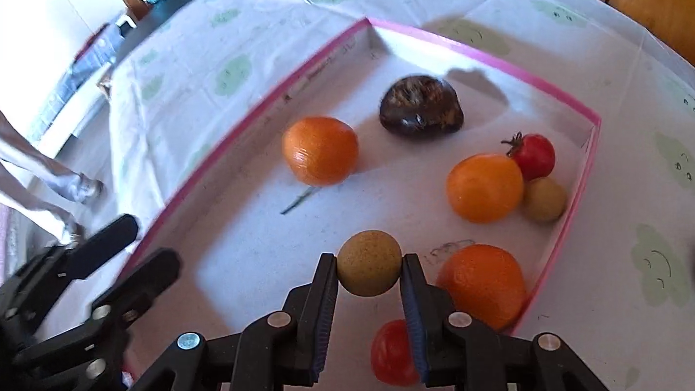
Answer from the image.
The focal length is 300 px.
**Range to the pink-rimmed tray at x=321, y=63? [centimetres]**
Approximately 20.3 centimetres

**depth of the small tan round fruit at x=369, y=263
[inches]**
Approximately 4.3 inches

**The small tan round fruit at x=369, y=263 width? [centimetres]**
Approximately 2.5 centimetres

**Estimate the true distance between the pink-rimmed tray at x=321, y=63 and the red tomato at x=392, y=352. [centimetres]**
Approximately 18.6 centimetres

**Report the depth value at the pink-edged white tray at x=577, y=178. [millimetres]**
Approximately 135 millimetres

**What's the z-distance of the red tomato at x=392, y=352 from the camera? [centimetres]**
Approximately 11.0 centimetres

